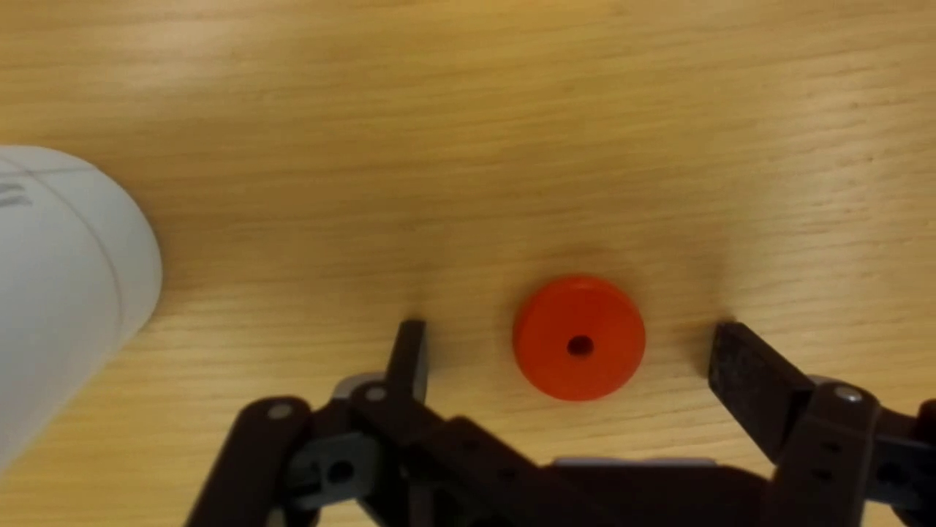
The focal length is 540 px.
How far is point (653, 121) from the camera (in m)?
0.138
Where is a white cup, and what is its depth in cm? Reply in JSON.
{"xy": [79, 249], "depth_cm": 12.1}
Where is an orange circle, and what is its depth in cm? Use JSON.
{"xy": [580, 335], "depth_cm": 15.1}
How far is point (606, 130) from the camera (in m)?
0.139
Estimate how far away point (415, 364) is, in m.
0.130
